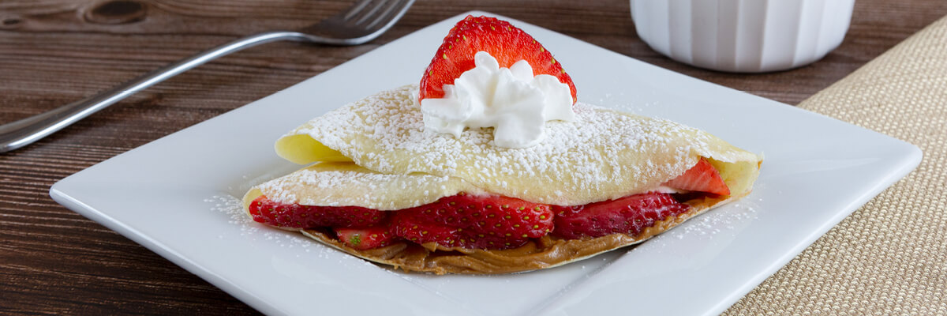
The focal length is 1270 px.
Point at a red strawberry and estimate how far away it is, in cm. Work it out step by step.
Position in the image: (474, 221)
Edge pixels: (394, 223), (550, 221)
Size in pixels = sqrt((550 - 394)^2 + (223 - 221)^2) = 156 px
Physical size: about 4.8 cm
Distance = focal length * physical size / size in pixels = 1270 * 4.8 / 156 = 39.1 cm
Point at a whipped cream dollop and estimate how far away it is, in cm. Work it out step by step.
Position in the image: (500, 103)
Edge pixels: (421, 104), (570, 100)
Size in pixels = sqrt((570 - 421)^2 + (104 - 100)^2) = 149 px
Physical size: about 4.8 cm
Distance = focal length * physical size / size in pixels = 1270 * 4.8 / 149 = 40.9 cm
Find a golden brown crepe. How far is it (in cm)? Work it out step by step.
Position in the image: (468, 161)
Edge pixels: (256, 188), (756, 173)
Size in pixels = sqrt((756 - 256)^2 + (188 - 173)^2) = 500 px
Physical size: about 15.9 cm
Distance = focal length * physical size / size in pixels = 1270 * 15.9 / 500 = 40.4 cm
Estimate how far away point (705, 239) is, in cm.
38.2
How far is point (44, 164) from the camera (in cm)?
49.4
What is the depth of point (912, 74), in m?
0.503
